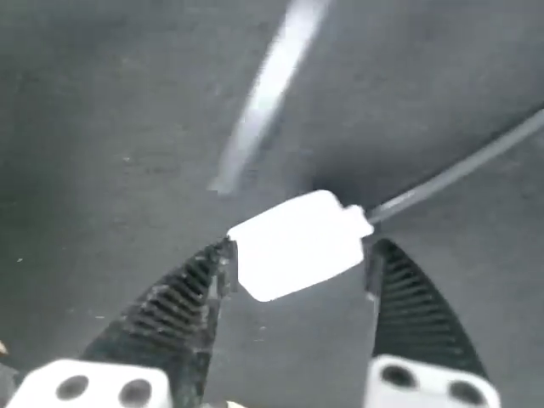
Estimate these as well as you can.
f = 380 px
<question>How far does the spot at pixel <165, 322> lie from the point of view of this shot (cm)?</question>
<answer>about 9.3 cm</answer>
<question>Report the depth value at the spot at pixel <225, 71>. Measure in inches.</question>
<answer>about 5.3 in</answer>
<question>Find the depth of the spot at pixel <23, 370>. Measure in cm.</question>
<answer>about 24.1 cm</answer>
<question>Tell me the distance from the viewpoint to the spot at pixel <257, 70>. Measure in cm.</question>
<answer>about 13.3 cm</answer>
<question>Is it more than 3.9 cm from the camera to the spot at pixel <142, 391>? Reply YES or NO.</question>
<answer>YES</answer>
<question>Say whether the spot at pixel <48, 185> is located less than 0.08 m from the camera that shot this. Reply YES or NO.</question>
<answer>NO</answer>
